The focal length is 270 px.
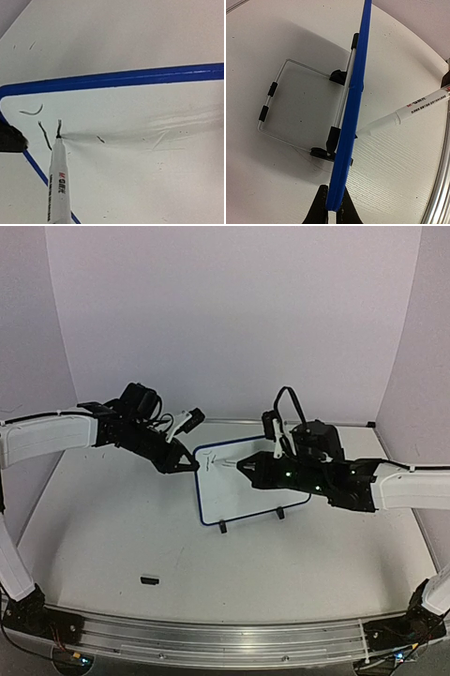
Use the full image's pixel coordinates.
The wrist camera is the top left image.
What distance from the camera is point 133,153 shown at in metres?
0.16

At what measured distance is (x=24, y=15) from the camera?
0.69 m

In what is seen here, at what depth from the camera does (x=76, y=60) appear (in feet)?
1.62

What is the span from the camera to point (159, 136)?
14.4 centimetres

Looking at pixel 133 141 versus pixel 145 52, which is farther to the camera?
pixel 145 52

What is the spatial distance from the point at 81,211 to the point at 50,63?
0.35 m

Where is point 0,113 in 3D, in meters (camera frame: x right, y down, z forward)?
(-0.076, 0.001, 0.171)

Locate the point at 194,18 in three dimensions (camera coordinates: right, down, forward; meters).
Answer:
(0.148, -0.160, 0.437)

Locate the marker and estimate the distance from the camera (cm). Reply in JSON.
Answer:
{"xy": [57, 184], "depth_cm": 11.8}

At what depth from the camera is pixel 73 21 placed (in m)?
0.57

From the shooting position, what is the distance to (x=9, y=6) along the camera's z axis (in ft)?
2.29

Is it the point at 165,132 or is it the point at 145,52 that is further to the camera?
the point at 145,52

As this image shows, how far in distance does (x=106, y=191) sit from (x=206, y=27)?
1.097 ft

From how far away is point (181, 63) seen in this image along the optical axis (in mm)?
396

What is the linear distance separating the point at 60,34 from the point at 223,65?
1.657 ft

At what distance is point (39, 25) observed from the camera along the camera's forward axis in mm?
620

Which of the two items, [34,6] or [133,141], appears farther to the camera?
[34,6]

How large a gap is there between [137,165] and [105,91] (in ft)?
0.20
